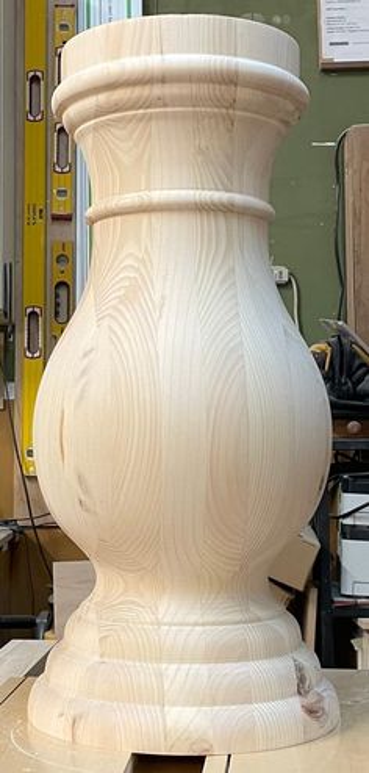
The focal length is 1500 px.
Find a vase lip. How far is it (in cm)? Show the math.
Pixel: (180, 39)
Opposite edges: (64, 46), (293, 39)
Apparent span = sqrt((293 - 64)^2 + (46 - 39)^2) = 229 px
Actual span ≈ 27.7 cm
Depth = focal length * actual span / apparent span = 1500 * 27.7 / 229 = 181.4 cm
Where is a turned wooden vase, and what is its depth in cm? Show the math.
Pixel: (185, 404)
Opposite edges: (179, 16), (185, 748)
Apparent span = sqrt((185 - 179)^2 + (748 - 16)^2) = 732 px
Actual span ≈ 89.4 cm
Depth = focal length * actual span / apparent span = 1500 * 89.4 / 732 = 183.2 cm
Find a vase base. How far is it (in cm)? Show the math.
Pixel: (197, 717)
Opposite edges: (28, 717), (338, 708)
Apparent span = sqrt((338 - 28)^2 + (717 - 708)^2) = 310 px
Actual span ≈ 36.9 cm
Depth = focal length * actual span / apparent span = 1500 * 36.9 / 310 = 178.5 cm
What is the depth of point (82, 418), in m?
1.813
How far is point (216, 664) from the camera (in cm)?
181.7
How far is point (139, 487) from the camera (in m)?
1.780
